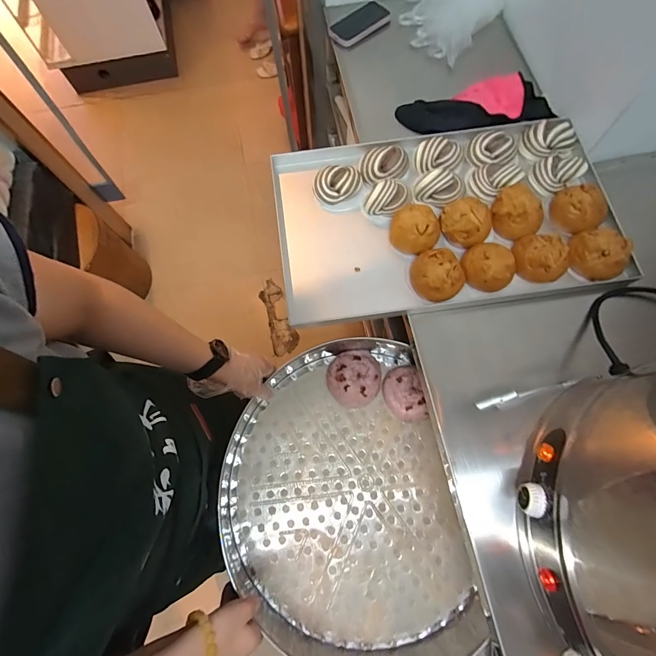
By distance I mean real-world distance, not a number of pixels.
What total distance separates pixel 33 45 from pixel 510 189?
251.5 cm

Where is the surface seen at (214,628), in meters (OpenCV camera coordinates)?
(-0.143, 0.381, 0.436)

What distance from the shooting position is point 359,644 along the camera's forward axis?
574 mm

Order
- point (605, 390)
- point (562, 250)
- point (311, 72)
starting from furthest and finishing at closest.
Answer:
point (311, 72), point (562, 250), point (605, 390)

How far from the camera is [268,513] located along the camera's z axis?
24.71 inches

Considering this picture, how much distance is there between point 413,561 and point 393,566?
37mm

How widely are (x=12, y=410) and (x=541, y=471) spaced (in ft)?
1.799

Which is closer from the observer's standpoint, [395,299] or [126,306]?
[126,306]

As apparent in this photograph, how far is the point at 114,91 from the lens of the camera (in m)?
2.014

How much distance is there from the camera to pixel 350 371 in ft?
2.207

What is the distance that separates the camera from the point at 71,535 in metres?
0.222

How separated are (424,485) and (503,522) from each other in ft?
0.692

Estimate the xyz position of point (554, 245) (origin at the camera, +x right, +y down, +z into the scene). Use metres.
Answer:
(0.368, -0.134, 0.559)

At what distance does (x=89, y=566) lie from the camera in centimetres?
23.2

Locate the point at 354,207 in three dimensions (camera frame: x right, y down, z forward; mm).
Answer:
(50, -229, 654)

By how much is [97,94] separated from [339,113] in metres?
1.872

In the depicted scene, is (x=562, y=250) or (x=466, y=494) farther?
(x=466, y=494)

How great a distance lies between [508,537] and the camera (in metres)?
0.679

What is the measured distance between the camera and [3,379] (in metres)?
0.195

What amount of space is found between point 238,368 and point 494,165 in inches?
23.15

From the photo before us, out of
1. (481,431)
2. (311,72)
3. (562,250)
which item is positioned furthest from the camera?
(311,72)

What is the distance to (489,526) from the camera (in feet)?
2.329
